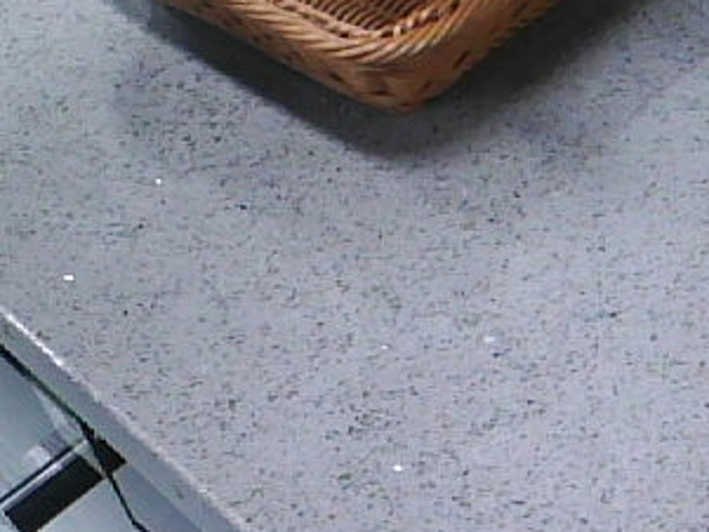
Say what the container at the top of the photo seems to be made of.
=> It seems to be made of woven wicker or rattan.
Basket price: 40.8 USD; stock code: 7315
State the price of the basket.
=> 40.8 USD
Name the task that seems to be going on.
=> Unclear; perhaps reaching towards a basket.
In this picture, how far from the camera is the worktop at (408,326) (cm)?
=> Roughly 42.6 centimeters.
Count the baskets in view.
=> There is one basket.
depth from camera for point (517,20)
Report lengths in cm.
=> Roughly 50.0 centimeters.
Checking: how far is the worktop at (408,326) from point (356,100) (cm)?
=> Roughly 12.7 centimeters.
